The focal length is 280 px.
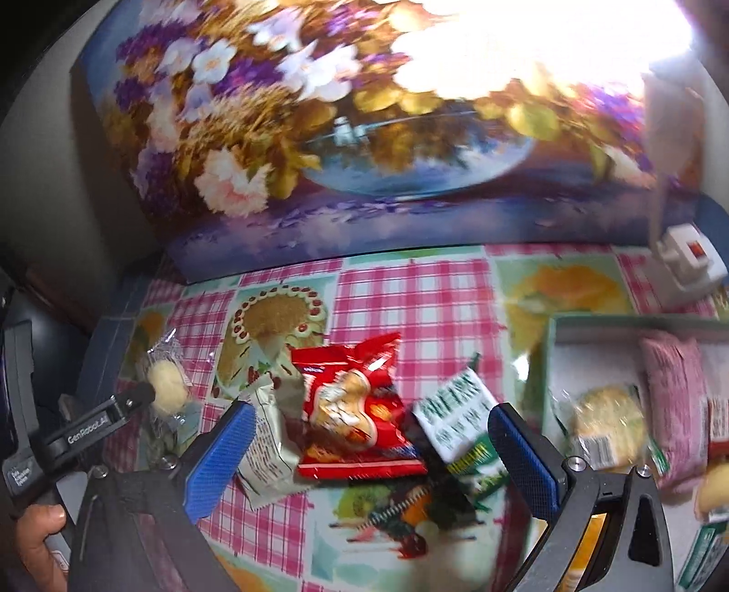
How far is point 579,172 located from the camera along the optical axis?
14.0cm

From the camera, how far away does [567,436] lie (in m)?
0.111

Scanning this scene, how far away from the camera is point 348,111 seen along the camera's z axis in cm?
15.1

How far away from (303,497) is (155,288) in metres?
0.404

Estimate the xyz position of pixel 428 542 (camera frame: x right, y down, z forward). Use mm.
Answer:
(35, 131, 124)

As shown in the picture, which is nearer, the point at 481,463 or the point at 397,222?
the point at 481,463

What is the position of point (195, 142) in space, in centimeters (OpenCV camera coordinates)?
(-15.3, -15.7, 17.3)

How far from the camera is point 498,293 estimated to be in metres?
0.186

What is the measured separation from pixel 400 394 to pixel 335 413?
5.3cm

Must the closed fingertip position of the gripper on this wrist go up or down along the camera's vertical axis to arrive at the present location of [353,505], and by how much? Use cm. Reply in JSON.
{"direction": "down", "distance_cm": 8.0}

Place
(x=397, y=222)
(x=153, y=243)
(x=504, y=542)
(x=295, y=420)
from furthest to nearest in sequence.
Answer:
(x=153, y=243) > (x=397, y=222) > (x=295, y=420) > (x=504, y=542)

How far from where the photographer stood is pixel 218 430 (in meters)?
0.080

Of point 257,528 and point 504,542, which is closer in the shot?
point 504,542

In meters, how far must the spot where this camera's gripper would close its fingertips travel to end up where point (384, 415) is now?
0.025

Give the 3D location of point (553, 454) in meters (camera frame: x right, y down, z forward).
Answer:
(0.057, 0.042, 0.066)

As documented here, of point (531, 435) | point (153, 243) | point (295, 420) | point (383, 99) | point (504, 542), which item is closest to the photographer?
point (531, 435)

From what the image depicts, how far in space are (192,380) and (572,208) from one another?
0.373m

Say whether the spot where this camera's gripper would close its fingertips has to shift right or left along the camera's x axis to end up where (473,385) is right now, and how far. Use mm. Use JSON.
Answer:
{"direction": "right", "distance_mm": 54}

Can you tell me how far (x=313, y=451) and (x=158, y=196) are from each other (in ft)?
0.983

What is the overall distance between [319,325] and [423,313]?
0.081 meters

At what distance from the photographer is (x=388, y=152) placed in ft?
0.557

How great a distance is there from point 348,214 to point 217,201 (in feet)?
0.428

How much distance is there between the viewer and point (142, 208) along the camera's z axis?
232 mm

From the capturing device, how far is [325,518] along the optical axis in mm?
147

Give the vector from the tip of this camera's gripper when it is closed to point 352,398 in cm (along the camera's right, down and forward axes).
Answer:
(-1.0, 0.5, 1.4)

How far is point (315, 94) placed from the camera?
0.469 feet

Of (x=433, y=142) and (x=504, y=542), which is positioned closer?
(x=504, y=542)
